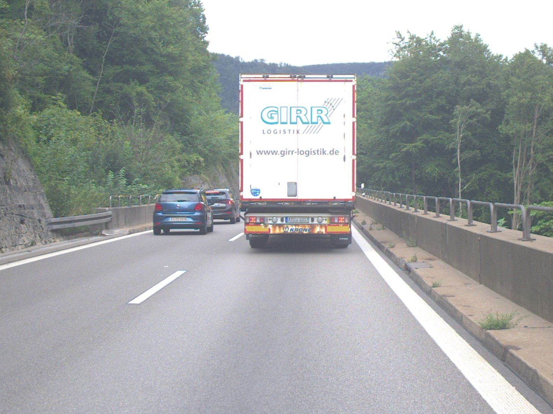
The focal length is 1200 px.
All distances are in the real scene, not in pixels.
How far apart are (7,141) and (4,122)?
1.62ft

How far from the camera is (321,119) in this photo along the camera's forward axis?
25.4 metres

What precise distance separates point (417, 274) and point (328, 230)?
208 inches

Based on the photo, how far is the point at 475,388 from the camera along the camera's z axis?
916 cm

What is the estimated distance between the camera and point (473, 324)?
42.6ft

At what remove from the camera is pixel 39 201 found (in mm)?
31318

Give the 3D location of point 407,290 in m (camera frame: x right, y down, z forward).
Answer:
(1.93, 1.22, 17.66)

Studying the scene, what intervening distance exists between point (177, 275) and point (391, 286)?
378cm

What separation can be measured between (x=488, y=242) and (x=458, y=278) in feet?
4.63

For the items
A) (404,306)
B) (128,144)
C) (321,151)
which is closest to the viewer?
(404,306)

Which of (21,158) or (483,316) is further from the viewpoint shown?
(21,158)

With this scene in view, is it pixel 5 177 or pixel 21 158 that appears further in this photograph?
pixel 21 158

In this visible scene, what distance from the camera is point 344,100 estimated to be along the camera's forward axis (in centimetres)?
2538

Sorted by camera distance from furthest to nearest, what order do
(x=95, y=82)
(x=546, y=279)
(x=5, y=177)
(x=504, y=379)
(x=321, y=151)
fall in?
(x=95, y=82) > (x=5, y=177) > (x=321, y=151) > (x=546, y=279) > (x=504, y=379)

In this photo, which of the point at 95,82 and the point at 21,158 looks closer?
the point at 21,158

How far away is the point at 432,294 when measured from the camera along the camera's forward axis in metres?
16.9

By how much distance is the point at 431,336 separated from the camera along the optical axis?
1228 centimetres

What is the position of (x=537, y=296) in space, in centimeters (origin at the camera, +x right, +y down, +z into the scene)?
(282, 96, 1293)

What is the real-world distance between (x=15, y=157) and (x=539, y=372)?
75.5 ft

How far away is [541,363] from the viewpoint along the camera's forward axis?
968 centimetres

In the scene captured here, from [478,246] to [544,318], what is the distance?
5384 mm

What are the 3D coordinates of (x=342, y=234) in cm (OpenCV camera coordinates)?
(142, 58, 2577)

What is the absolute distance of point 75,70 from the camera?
7297 cm
